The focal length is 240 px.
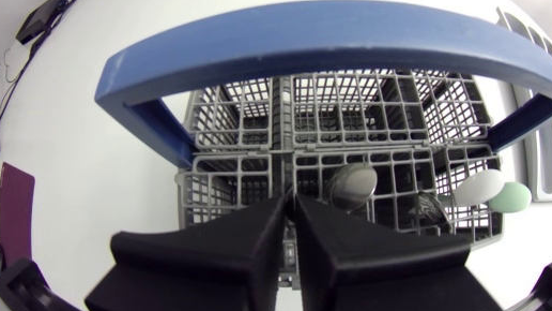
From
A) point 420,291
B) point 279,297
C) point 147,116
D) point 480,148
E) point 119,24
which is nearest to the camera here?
point 420,291

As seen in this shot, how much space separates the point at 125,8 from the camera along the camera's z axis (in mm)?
368

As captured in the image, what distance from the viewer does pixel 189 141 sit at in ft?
0.444

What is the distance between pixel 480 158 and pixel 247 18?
0.168 metres

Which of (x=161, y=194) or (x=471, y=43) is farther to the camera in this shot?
(x=161, y=194)

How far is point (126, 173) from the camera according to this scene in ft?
0.894

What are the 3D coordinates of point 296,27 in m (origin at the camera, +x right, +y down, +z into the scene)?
(0.004, -0.026, 0.045)

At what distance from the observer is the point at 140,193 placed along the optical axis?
0.866ft

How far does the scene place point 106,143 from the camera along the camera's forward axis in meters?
0.286

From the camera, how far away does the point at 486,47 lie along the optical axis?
39mm

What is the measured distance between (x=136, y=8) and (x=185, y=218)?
1.506 feet

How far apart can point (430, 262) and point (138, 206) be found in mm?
302

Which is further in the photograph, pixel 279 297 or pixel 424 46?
pixel 279 297

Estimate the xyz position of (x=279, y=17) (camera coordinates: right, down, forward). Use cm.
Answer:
(0.0, -2.9, 4.6)

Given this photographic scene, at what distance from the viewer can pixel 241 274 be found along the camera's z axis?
3.8 centimetres

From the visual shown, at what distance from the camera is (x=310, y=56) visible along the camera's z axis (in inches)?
1.78

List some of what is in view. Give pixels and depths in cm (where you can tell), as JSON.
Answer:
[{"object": "silver spoon", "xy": [354, 181]}, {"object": "white spoon", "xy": [480, 187], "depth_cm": 10.5}]
